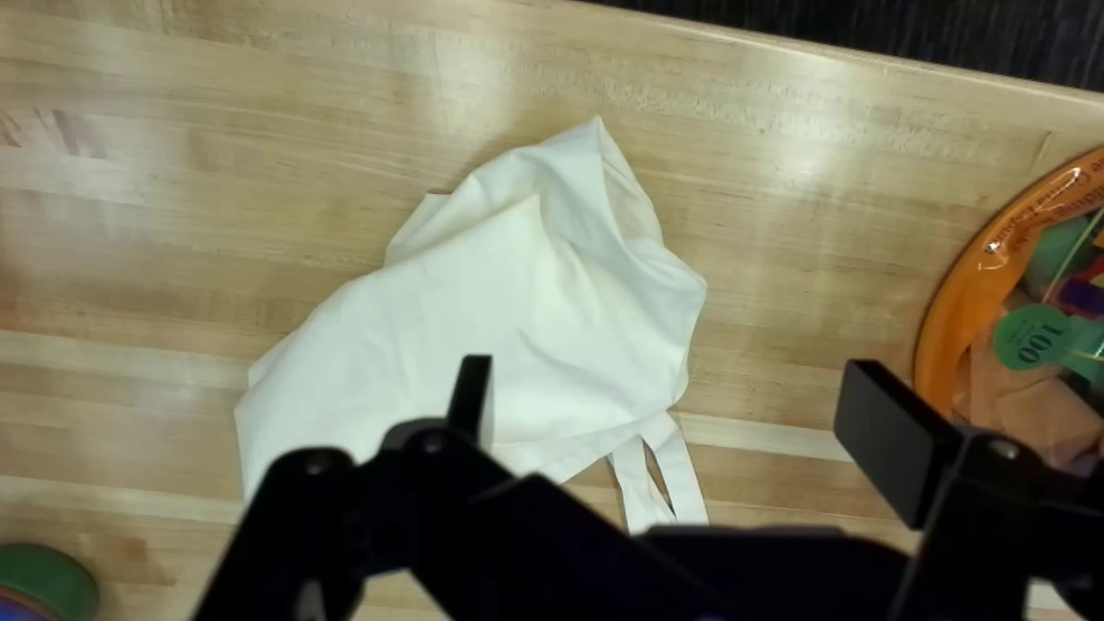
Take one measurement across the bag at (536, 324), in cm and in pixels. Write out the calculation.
Actual size ≈ 22.7 cm
Edge pixels: (299, 326), (696, 323)
Apparent size = √((696 - 299)² + (326 - 323)²) = 397 px
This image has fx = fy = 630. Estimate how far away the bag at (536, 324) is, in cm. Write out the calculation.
Distance from the camera = focal length × actual size / apparent size = 630 × 22.7 / 397 = 36.0 cm
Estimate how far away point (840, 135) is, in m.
0.394
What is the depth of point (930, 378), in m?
0.447
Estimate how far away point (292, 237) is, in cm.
41.0
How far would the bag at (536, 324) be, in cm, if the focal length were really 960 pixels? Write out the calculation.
Distance from the camera = focal length × actual size / apparent size = 960 × 22.7 / 397 = 54.9 cm
